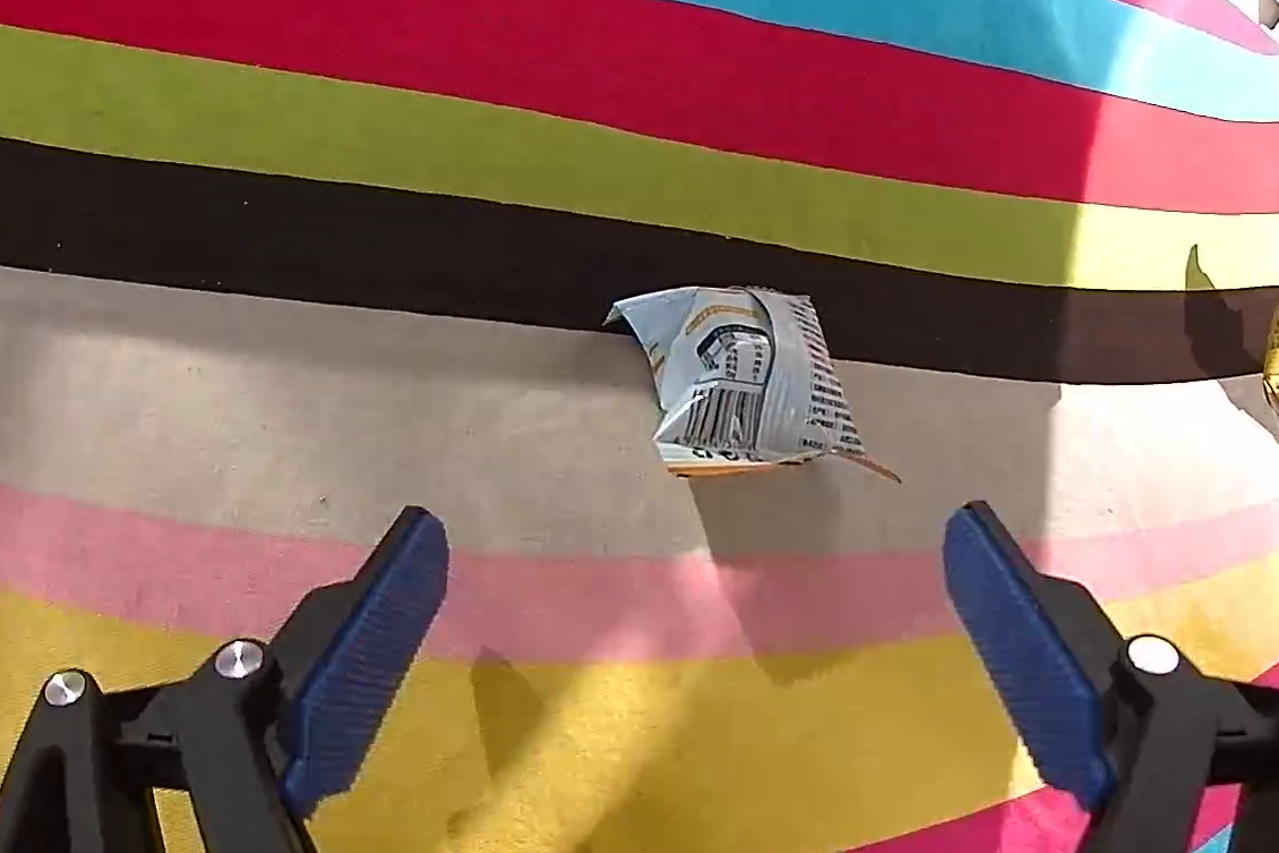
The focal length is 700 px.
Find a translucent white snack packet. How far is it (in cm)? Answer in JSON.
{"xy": [741, 368], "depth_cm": 14.7}
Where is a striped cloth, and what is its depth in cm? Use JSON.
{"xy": [269, 31], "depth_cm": 18.8}
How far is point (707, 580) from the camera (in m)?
0.141
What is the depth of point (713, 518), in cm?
15.1
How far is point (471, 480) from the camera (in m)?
0.138
